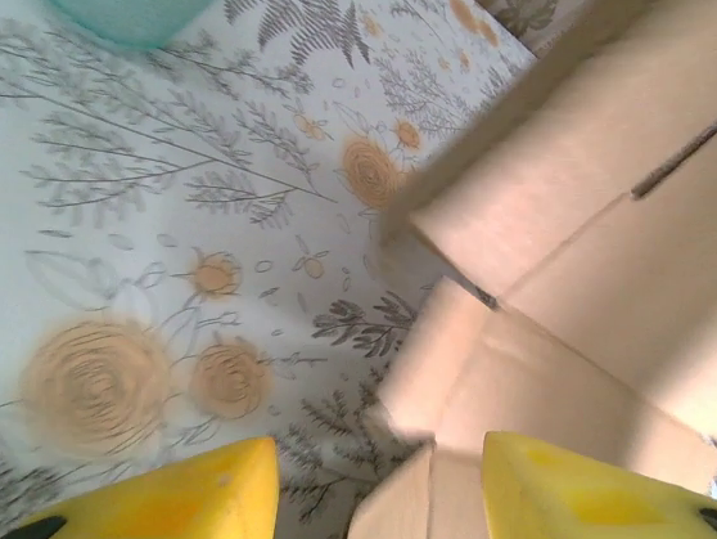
Q: Which is closest to the camera between pixel 402,59 and pixel 297,283?
A: Of pixel 297,283 and pixel 402,59, the one nearer the lens is pixel 297,283.
Q: Farther one, pixel 21,471 or pixel 22,76?
A: Depth comparison of pixel 21,471 and pixel 22,76: the farther is pixel 22,76.
Q: For this image, determine the depth of pixel 158,158.
A: Pixel 158,158 appears at a camera distance of 0.189 m.
Q: What depth does the camera see pixel 202,409 at?
A: Pixel 202,409 has a depth from the camera of 0.166 m.
Q: Tell me how far it is between pixel 402,59 and pixel 202,409.
A: Pixel 202,409 lies at a distance from pixel 402,59 of about 0.273 m.
Q: How far are pixel 21,471 and pixel 98,329 from each other?
A: Straight-line distance, pixel 21,471 to pixel 98,329: 0.042 m.
Q: From this vantage point, how far off is pixel 98,329?
A: The depth of pixel 98,329 is 0.153 m.
